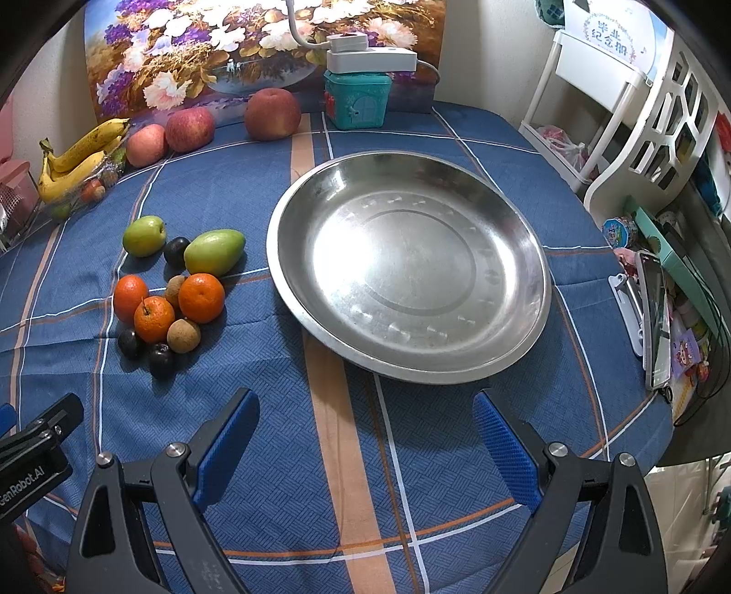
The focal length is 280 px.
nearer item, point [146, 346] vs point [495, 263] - point [146, 346]
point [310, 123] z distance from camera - 13.1 in
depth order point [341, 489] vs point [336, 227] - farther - point [336, 227]
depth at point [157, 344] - 6.4 in
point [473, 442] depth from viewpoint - 6.6 in
